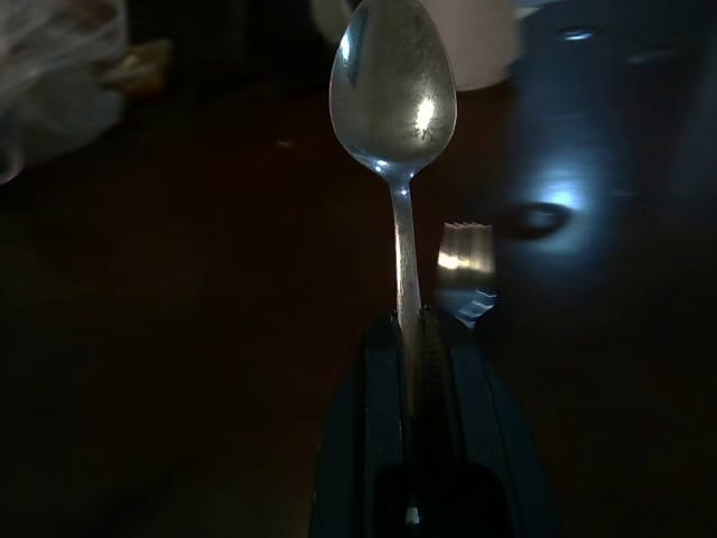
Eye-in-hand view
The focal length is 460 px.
Query: Depth-wise, how much farther is the spot at 427,354 than the spot at 325,479 in inches? Roughly is fine. Tell me briefly.
Result: 1 inch, approximately.
Query: I need to know if the spot at 127,67 is closer than 10 inches to the camera. Return a boolean.
Result: False
Query: Which is further off, the spot at 504,447 or the spot at 427,110? Tell me briefly.
Result: The farther one is the spot at 427,110.
Query: I'd like to know the distance between the spot at 127,67 and the spot at 391,163. (in inches) Roughly is fine. Tell me briefly.
Result: approx 16 inches
Query: please estimate depth for the spoon at pixel 392,83
(in inches) Roughly is fine. Tell me briefly.
Result: Its depth is about 5 inches.
Query: distance from camera to the spot at 391,163 in inches? Roughly is fine. Tell me briefly.
Result: That's 5 inches.
